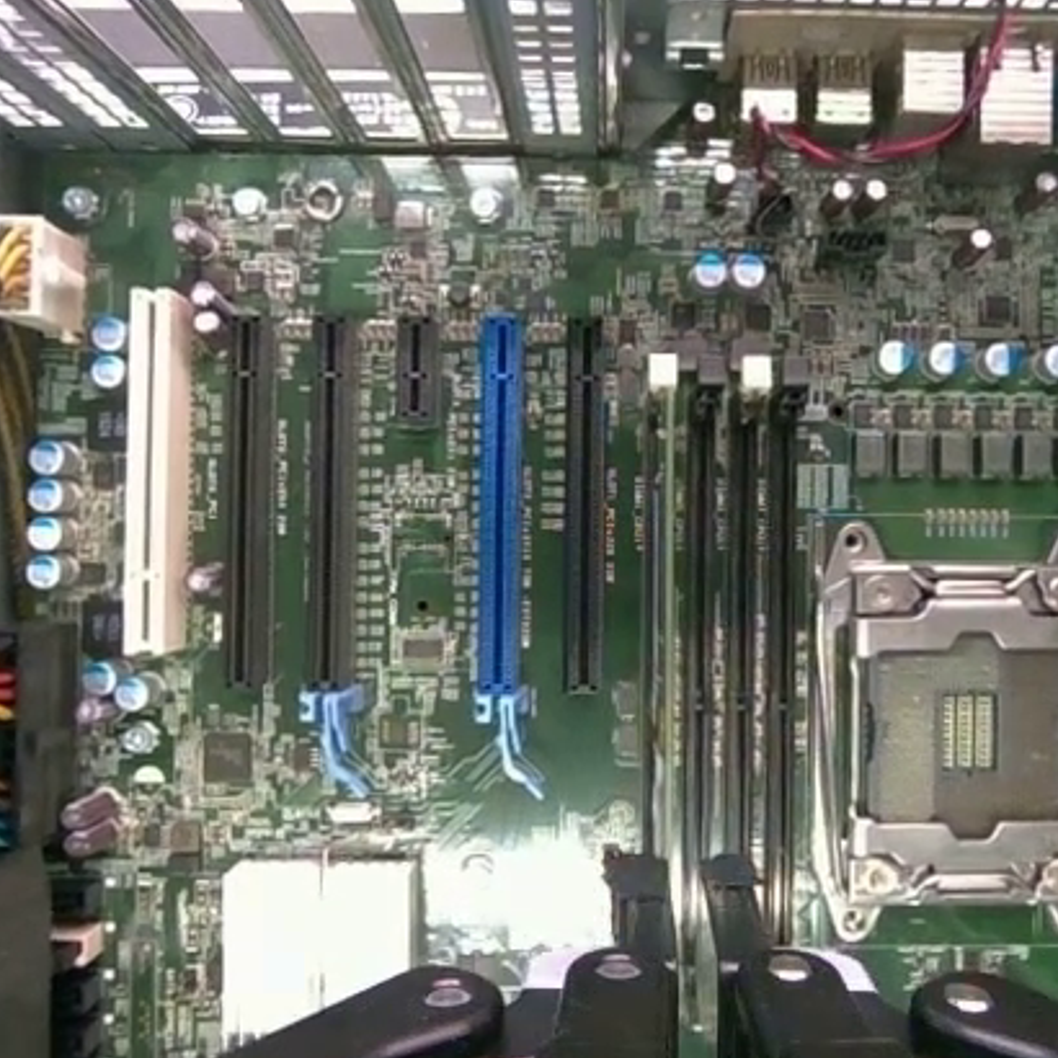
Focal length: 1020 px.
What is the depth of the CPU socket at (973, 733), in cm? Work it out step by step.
True size ≈ 8.3 cm
Opposite edges: (972, 565), (976, 905)
Size in pixels = √((976 − 972)² + (905 − 565)²) = 340 px
Distance from the camera = focal length × true size / size in pixels = 1020 × 8.3 / 340 = 24.9 cm
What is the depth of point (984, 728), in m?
0.25
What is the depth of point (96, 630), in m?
0.24
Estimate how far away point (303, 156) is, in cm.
25.3
